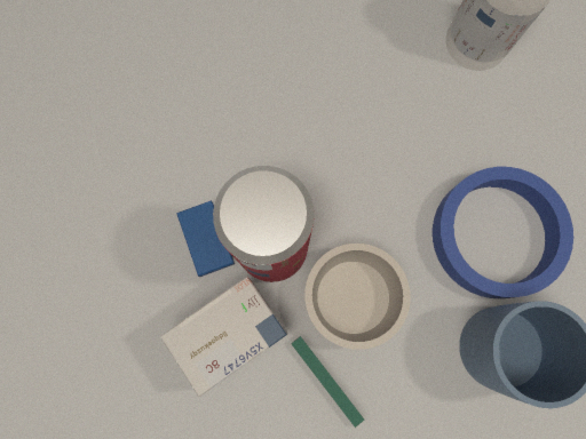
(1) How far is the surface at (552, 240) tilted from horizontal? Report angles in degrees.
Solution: 90°
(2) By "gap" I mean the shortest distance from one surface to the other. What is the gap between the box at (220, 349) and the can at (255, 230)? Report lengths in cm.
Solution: 0.3 cm
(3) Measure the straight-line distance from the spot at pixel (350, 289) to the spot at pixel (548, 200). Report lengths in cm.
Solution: 15.7 cm
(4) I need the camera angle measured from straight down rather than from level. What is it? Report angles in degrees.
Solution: 11°
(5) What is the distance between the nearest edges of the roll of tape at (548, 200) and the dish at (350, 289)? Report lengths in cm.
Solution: 3.5 cm
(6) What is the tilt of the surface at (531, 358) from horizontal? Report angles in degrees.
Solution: 0°
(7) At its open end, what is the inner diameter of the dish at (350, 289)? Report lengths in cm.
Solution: 6.2 cm
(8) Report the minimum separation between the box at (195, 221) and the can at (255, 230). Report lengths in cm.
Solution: 0.4 cm
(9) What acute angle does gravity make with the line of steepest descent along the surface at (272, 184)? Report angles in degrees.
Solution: 90°
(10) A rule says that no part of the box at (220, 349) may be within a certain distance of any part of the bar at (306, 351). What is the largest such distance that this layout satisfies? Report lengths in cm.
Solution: 0.7 cm
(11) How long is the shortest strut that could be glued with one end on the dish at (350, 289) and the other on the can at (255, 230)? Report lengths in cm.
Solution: 0.8 cm
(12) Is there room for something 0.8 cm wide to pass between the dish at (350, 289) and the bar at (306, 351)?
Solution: yes
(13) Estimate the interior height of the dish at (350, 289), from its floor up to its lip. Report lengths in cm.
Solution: 2.8 cm
